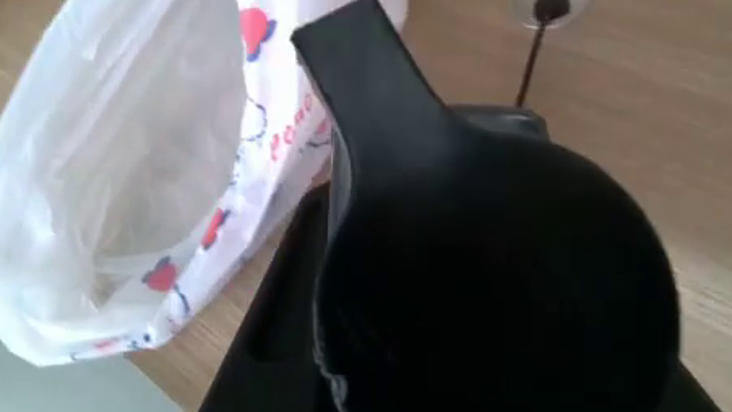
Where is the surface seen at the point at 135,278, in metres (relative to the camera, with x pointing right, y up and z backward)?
(-0.183, -0.058, -0.425)

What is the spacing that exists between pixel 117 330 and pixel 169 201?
0.369ft

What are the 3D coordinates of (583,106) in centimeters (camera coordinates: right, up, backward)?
(14.3, 6.6, -34.9)

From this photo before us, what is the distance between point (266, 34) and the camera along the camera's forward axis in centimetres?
31.4

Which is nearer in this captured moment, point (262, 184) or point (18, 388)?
point (262, 184)

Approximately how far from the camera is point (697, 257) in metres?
0.296

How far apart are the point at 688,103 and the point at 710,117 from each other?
1.5 centimetres

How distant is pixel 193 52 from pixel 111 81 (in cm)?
6.7

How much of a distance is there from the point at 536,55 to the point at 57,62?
13.06 inches

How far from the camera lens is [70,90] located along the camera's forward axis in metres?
0.385

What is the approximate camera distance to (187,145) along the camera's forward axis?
450 mm

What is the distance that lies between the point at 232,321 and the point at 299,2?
8.84 inches

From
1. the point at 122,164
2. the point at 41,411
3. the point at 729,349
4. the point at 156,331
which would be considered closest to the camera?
the point at 729,349

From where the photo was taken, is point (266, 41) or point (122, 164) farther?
point (122, 164)

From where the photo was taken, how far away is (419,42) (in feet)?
1.358

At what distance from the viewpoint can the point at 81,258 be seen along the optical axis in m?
0.418

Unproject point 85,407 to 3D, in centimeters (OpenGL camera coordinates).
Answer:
(-69.1, -49.9, -130.0)

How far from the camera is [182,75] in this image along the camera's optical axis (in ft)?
1.433

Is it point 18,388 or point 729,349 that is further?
point 18,388

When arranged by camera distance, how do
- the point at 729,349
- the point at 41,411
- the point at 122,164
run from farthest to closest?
the point at 41,411
the point at 122,164
the point at 729,349

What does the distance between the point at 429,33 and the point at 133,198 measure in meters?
0.277

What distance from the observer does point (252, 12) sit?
312 mm

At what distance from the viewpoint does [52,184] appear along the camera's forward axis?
1.288ft
